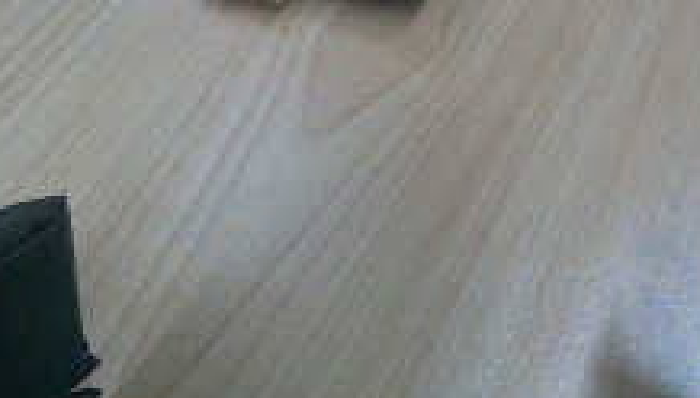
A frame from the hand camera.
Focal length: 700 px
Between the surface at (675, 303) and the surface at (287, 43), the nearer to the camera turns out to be the surface at (675, 303).
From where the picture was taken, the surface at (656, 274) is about 11.5 centimeters away.
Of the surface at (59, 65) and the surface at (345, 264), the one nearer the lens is the surface at (345, 264).
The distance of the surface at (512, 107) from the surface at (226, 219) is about 5.8 centimeters.
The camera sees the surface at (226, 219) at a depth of 12.0 centimeters.
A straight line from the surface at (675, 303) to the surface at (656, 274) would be 0.5 centimeters long.
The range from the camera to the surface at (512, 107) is 13.3 centimeters.
